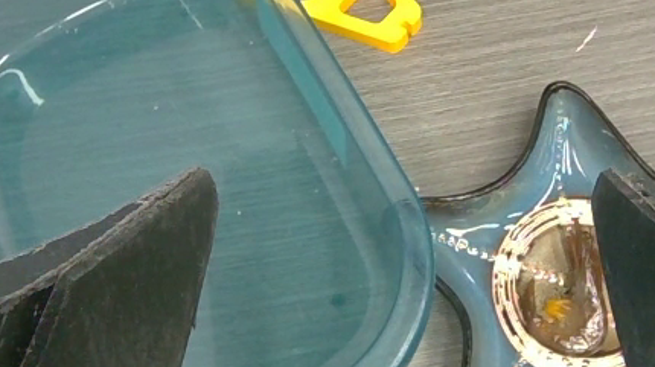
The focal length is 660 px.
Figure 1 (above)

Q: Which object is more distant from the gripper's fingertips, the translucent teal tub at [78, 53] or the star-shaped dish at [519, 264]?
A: the translucent teal tub
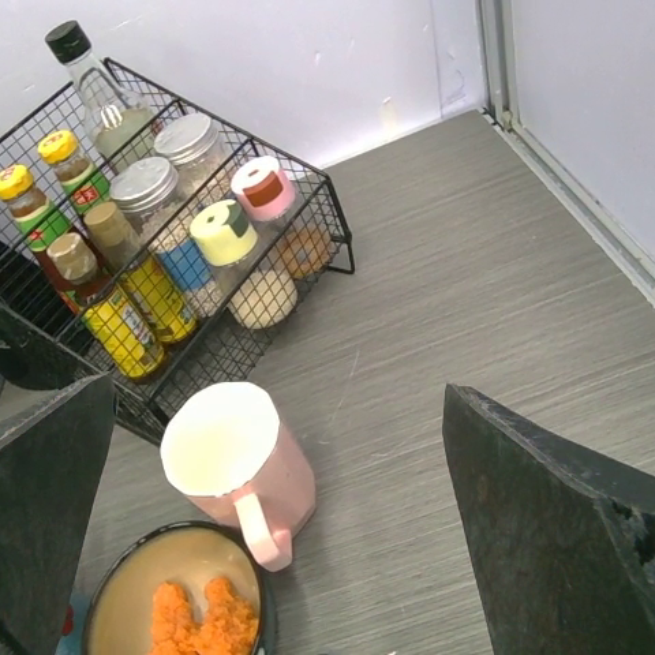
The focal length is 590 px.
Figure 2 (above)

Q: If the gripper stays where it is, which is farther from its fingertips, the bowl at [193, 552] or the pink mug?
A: the bowl
